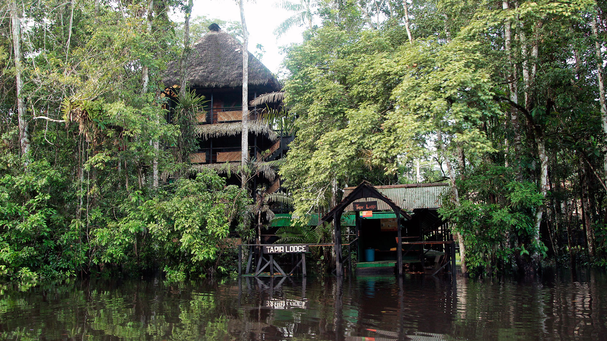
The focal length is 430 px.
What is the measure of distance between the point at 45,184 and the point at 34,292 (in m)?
3.92

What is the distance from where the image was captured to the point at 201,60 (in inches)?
864

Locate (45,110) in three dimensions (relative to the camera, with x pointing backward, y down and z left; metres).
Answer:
(-14.59, -2.05, 8.73)

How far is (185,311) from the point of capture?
701cm

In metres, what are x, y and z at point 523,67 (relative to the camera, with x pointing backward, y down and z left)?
(-12.59, -3.02, -6.41)

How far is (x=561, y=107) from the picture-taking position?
43.1 feet

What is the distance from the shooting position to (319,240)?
51.3 ft

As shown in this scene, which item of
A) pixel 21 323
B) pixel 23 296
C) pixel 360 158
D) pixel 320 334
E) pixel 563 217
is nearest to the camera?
pixel 320 334

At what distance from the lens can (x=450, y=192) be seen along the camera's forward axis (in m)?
12.8

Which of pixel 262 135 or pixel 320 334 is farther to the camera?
pixel 262 135

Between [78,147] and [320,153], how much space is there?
26.4 feet

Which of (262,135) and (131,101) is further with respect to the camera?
(262,135)

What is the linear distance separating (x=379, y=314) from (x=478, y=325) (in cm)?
144

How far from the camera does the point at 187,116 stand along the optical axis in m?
16.8

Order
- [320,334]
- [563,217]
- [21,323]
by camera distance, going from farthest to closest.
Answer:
[563,217] → [21,323] → [320,334]

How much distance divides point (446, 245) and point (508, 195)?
304 centimetres

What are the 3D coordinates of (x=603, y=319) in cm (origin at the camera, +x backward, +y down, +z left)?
(-588, 203, -408)

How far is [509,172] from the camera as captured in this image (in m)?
12.1

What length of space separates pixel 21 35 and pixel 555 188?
2088 cm

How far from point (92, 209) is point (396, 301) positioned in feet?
33.2

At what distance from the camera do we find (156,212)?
13062mm

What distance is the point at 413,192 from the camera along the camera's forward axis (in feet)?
47.9

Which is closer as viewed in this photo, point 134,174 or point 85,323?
point 85,323
